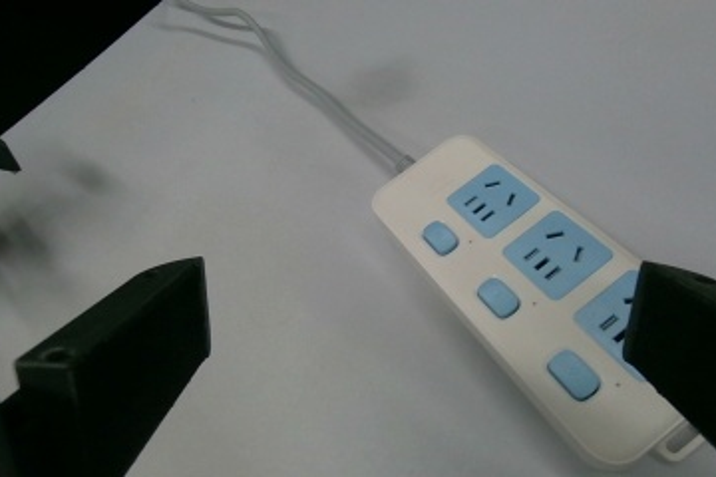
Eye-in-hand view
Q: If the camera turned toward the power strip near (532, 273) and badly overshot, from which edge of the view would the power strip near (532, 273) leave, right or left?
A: Left.
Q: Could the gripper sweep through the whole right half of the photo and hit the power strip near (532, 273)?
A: Yes.
